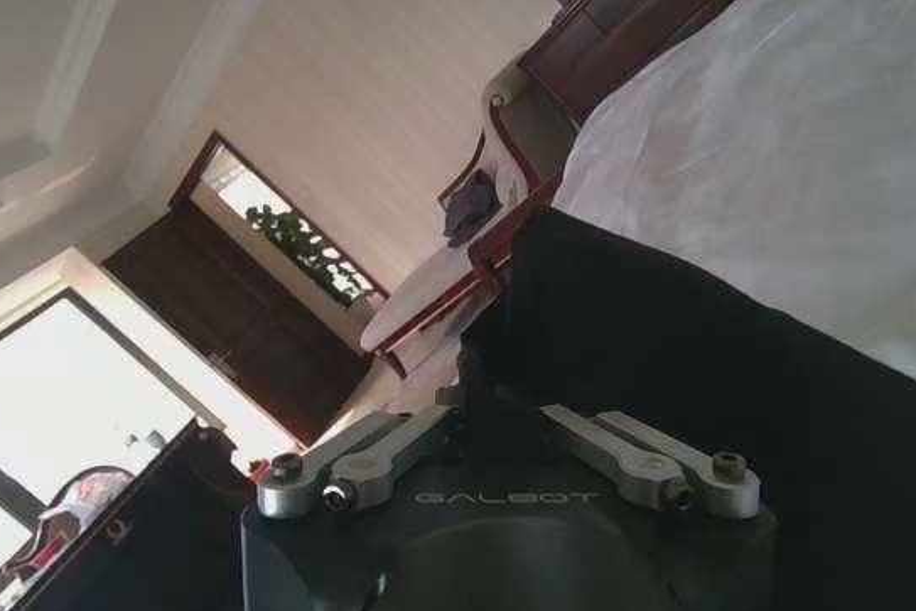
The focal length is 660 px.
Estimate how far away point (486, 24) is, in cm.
361.8
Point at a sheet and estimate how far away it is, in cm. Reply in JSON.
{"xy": [805, 149], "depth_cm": 58.7}
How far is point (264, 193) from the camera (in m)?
4.797
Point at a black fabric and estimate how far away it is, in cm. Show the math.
Location: (476, 203)
Endpoints: (445, 233), (494, 185)
Size in pixels = √((494 − 445)² + (233 − 185)²) = 69 px
True size ≈ 39.1 cm
Distance = focal length × true size / size in pixels = 660 × 39.1 / 69 = 374.0 cm
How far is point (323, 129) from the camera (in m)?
4.321
